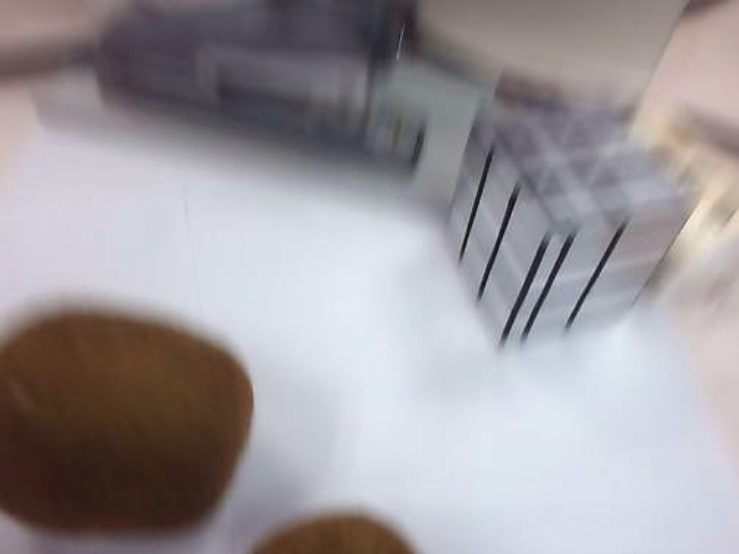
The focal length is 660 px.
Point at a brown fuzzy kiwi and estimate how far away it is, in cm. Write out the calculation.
Position in the image: (110, 419)
Opposite edges: (100, 530), (117, 315)
Span in the image = sqrt((117 - 100)**2 + (530 - 315)**2) = 216 px
Physical span ~ 5.5 cm
Depth = focal length * physical span / span in the image = 660 * 5.5 / 216 = 16.8 cm
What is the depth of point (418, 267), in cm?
26.4
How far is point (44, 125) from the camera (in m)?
0.275
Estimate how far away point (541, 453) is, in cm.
22.7
